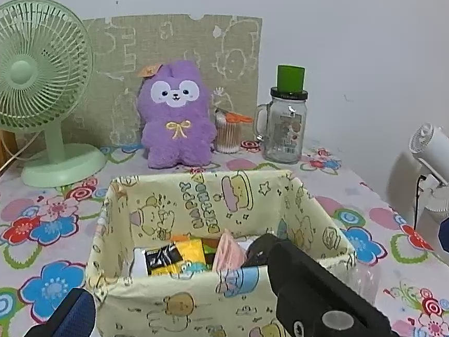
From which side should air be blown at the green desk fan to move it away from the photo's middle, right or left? right
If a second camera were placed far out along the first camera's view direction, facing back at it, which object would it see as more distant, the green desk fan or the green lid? the green desk fan
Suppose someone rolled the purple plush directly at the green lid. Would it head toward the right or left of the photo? right
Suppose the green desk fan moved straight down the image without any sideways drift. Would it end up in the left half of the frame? yes
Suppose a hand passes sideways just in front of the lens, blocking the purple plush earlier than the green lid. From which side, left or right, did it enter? left
